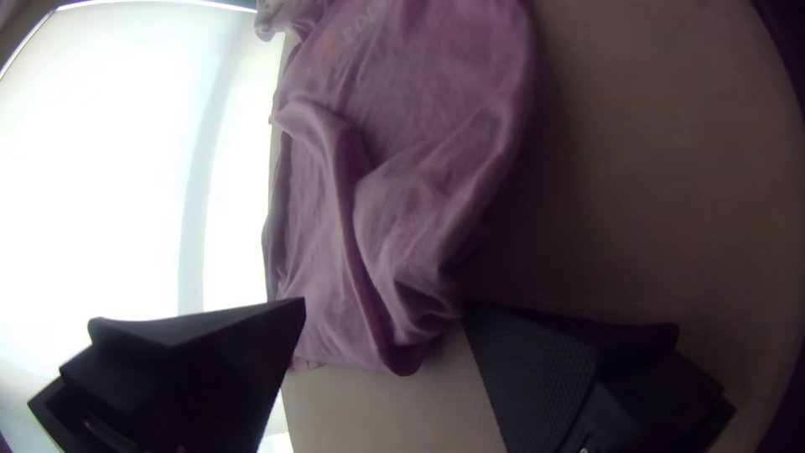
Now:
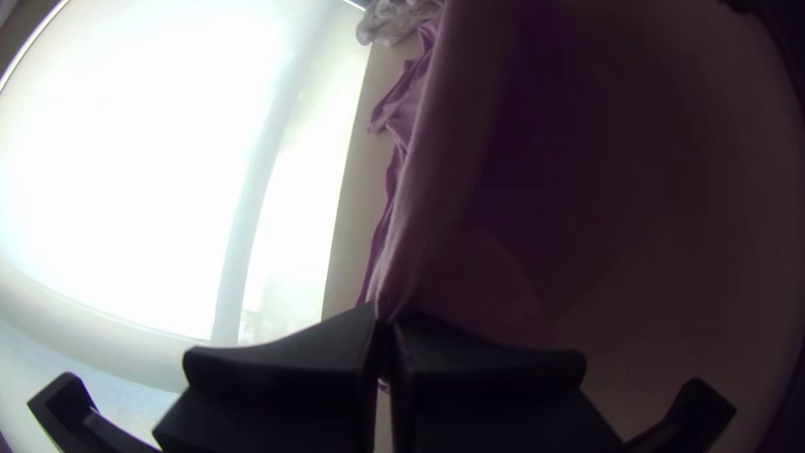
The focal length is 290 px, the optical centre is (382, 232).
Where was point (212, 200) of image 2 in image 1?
[146, 252]
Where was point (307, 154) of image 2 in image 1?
[235, 179]
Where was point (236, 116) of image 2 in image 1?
[156, 157]
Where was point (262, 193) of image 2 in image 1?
[195, 233]
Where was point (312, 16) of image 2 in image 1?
[222, 38]
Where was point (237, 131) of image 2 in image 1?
[159, 173]
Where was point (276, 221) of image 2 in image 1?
[215, 259]
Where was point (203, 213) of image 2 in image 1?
[139, 269]
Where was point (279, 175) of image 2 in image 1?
[209, 209]
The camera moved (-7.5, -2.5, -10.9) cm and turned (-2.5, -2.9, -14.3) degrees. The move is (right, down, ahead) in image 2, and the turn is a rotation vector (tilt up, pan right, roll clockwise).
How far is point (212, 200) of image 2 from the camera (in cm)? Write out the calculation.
Same point in image 1: (146, 252)
Lens distortion: too large to triangulate
Estimated depth ≈ 60.4 cm
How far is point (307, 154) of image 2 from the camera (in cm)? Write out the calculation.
Same point in image 1: (235, 179)
Lens distortion: too large to triangulate
Estimated depth ≈ 75.0 cm
